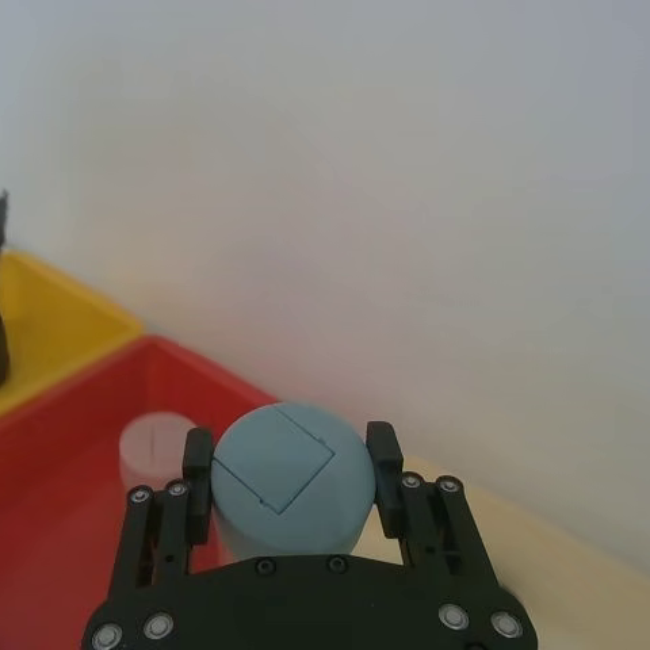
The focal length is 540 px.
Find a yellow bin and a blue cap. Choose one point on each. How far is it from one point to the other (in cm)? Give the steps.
Yellow bin: at (62, 318), depth ~ 47.0 cm
Blue cap: at (282, 473), depth ~ 15.2 cm
Gap in the image plane ~ 18.9 cm
Depth gap = 47.0 - 15.2 = 31.8 cm
Distance = sqrt(gap in the image plane**2 + depth gap**2) = sqrt(18.9**2 + 31.8**2) = 37.0 cm
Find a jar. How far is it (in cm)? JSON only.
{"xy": [156, 454], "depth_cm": 30.7}
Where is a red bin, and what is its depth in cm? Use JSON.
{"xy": [7, 503], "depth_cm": 35.1}
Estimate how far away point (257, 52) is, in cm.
36.2
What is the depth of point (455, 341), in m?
0.372
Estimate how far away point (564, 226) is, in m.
0.308
